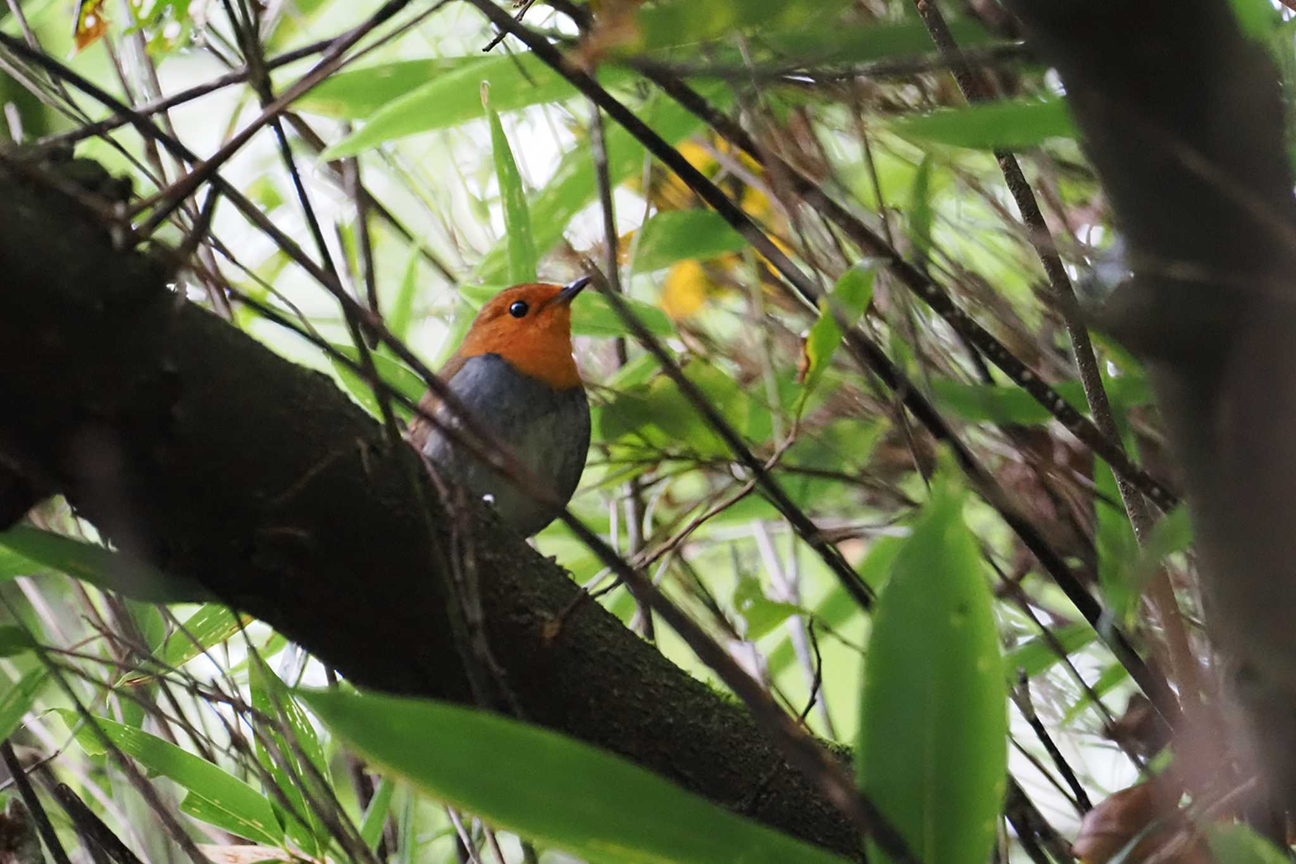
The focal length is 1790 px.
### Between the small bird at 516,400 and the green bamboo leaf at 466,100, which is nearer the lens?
green bamboo leaf

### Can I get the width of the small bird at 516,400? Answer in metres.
0.065

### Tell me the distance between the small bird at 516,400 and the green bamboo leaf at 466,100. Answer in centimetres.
16.6

